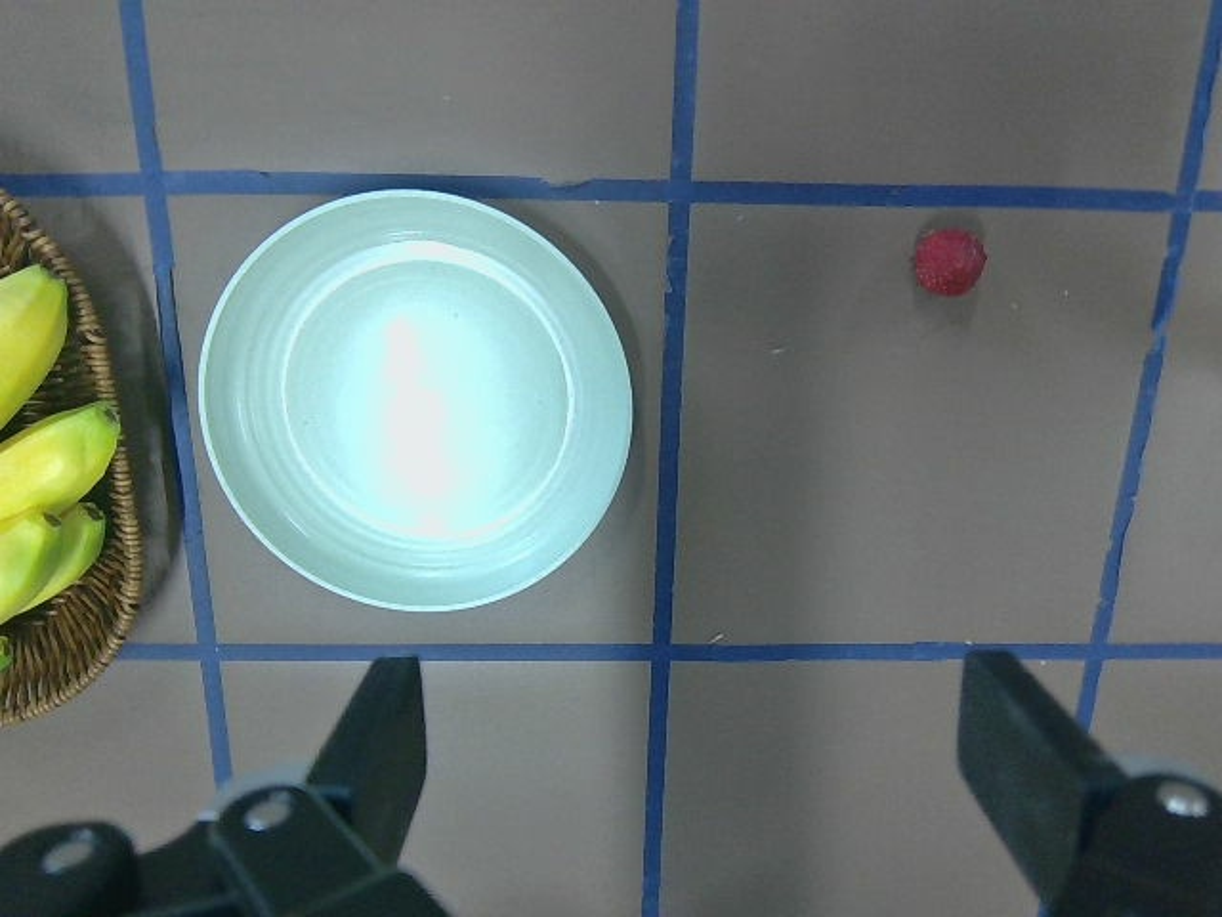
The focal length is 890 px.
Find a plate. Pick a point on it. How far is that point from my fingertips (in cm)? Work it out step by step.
Where the fingertips would meet: at (690, 672), depth ≈ 15.9 cm
Plate: at (417, 392), depth ≈ 42.3 cm
Ahead = object depth − fingertip depth = 42.3 − 15.9 = 26.4 cm
Right of the fingertips ≈ -11.1 cm
Down from the fingertips ≈ -6.8 cm
Distance = √(ahead² + right² + down²) = √(26.4² + (-11.1)² + (-6.8)²) = 29.4 cm
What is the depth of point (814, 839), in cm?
51.4
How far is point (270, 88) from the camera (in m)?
0.389
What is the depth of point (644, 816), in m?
0.505
